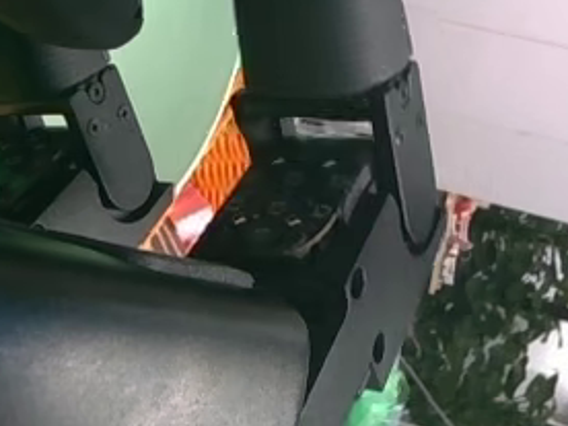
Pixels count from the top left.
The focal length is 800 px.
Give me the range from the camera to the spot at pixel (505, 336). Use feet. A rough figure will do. It's 15 feet away.
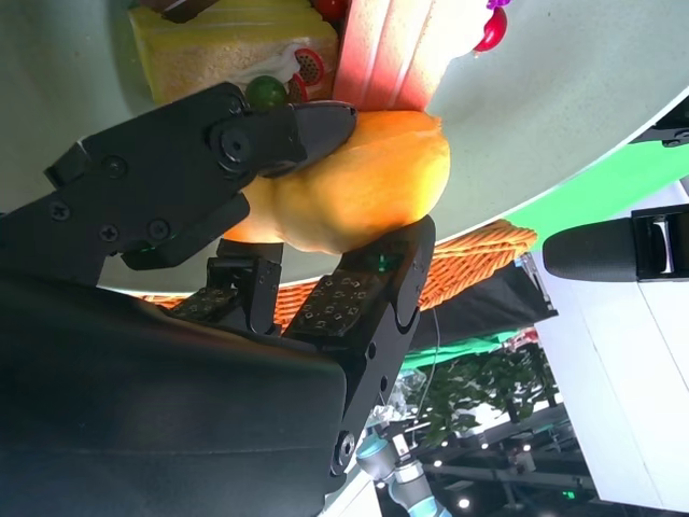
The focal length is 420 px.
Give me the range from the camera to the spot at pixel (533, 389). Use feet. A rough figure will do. It's 14 feet away.
